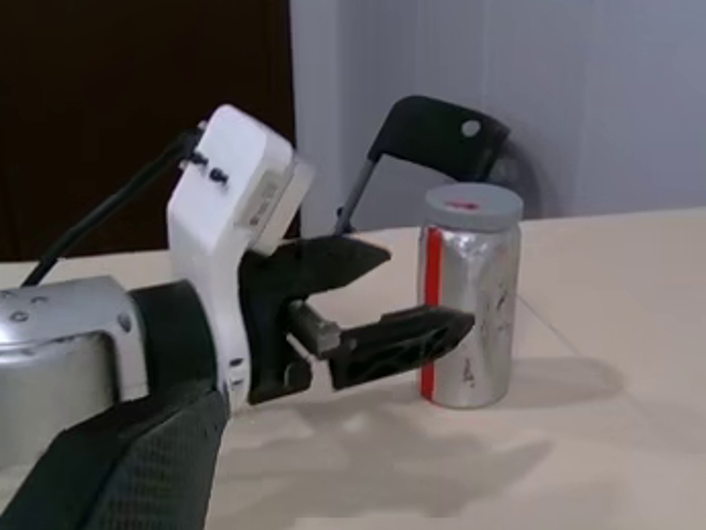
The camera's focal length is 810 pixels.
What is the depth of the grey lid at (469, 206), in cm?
38.8
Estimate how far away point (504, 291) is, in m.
0.40
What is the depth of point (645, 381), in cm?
45.9
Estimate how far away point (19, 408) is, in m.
0.26
